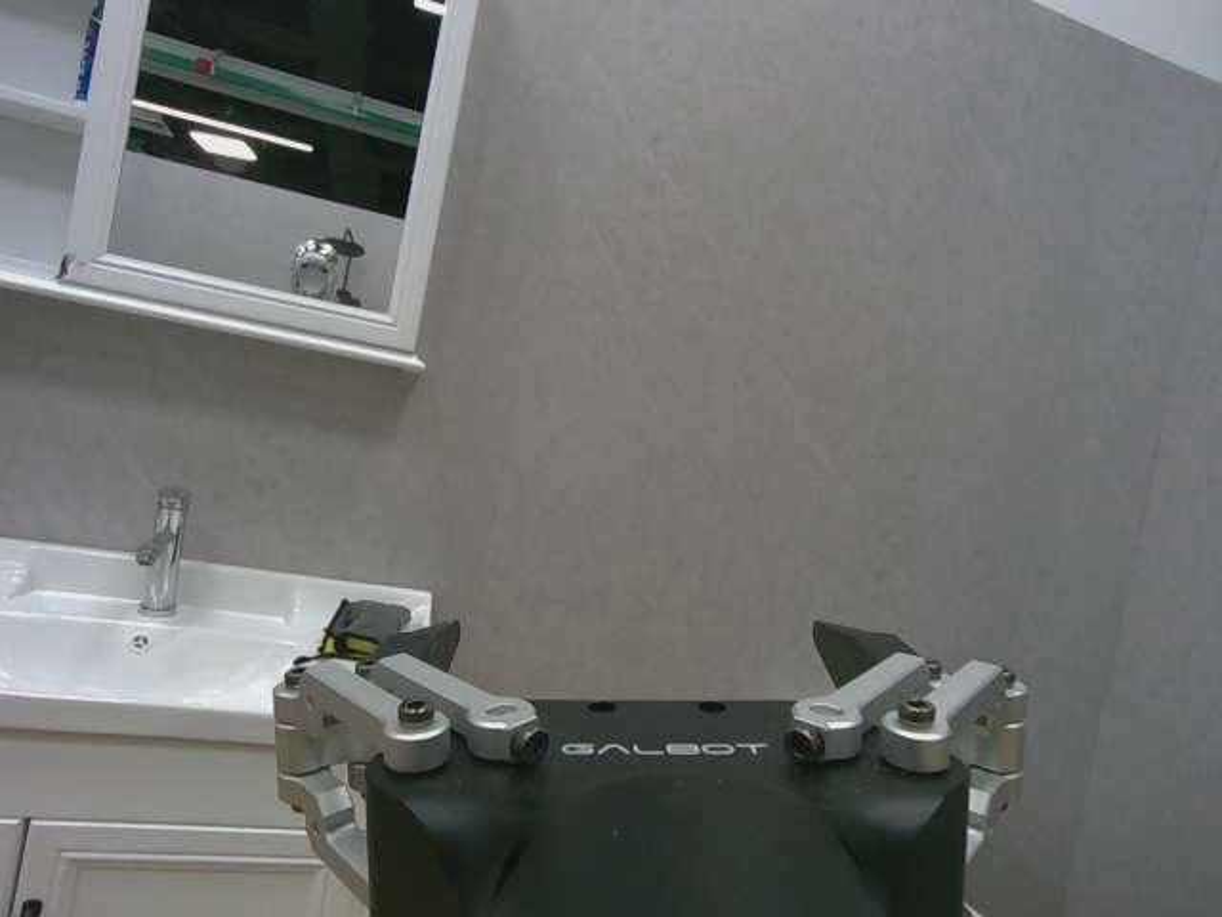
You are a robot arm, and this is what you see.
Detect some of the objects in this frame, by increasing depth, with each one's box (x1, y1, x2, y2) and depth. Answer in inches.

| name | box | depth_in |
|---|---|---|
| white vanity cabinet | [11, 821, 365, 917] | 29.5 |
| white sink | [0, 539, 432, 745] | 39.9 |
| blue tube | [74, 0, 105, 101] | 41.6 |
| chrome faucet | [134, 487, 191, 617] | 42.2 |
| white vanity cabinet | [0, 0, 479, 373] | 42.5 |

